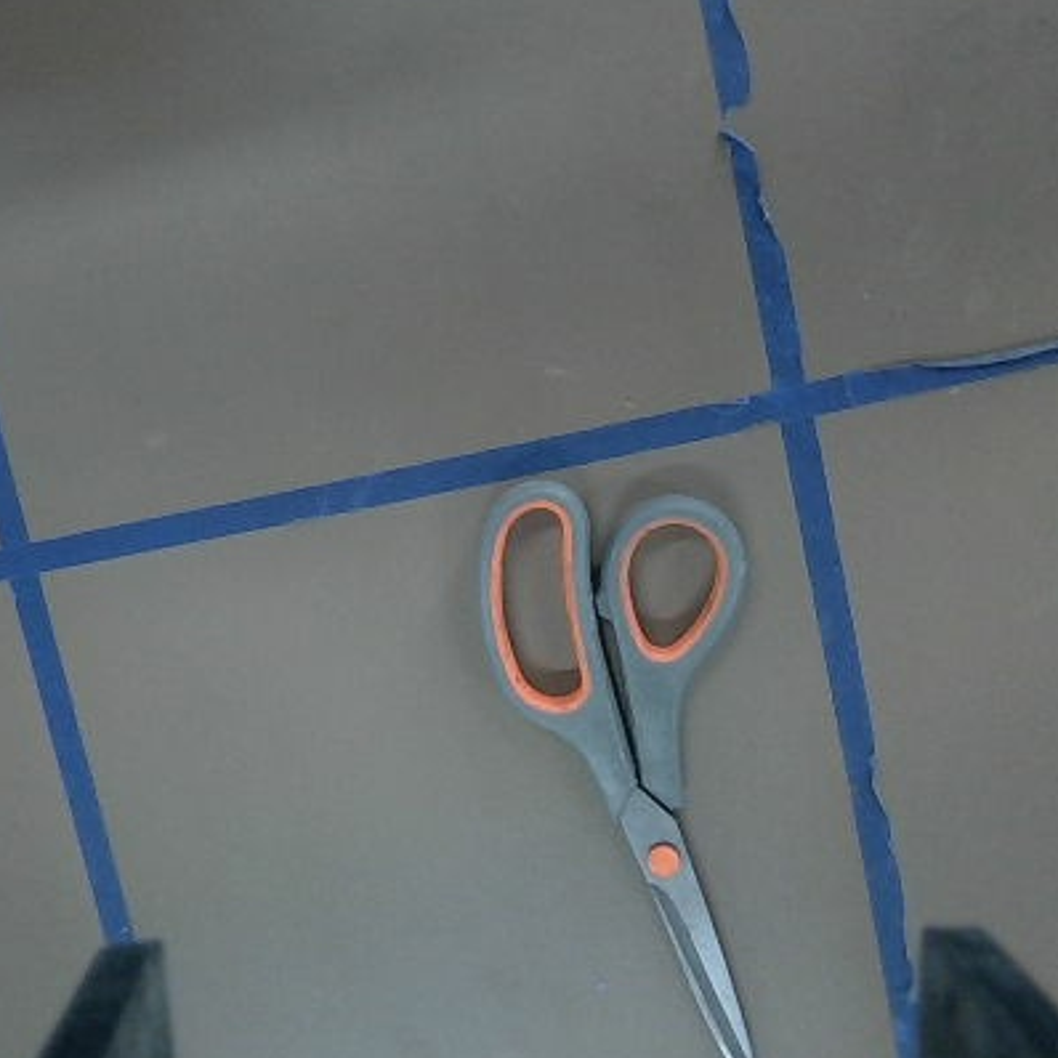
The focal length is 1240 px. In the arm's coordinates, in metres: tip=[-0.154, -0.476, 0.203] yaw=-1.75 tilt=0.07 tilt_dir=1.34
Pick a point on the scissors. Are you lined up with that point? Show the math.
Scissors: at (612, 711)
Where the gripper would land: (542, 641)
Error right in the image ~ 0.021 m
Error up in the image ~ -0.019 m
Image right, in the arm's axes = (cos(yaw), sin(yaw)) = (cos(-1.75), sin(-1.75)) = (-0.178, -0.984)
Image up, in the arm's axes = (-sin(yaw), cos(yaw)) = (0.984, -0.178)
Move = error right * image right + error up * image up = 0.021 * (-0.178, -0.984) + (-0.019) * (0.984, -0.178) = (-0.022, -0.017) m
New position = tip + move = (-0.154, -0.476) + (-0.022, -0.017) = (-0.176, -0.493) m
Length of the move = sqrt((-0.022)**2 + (-0.017)**2) = 0.028 m
Lined up (within 0.02 m)? 0.028 >= 0.02, so no
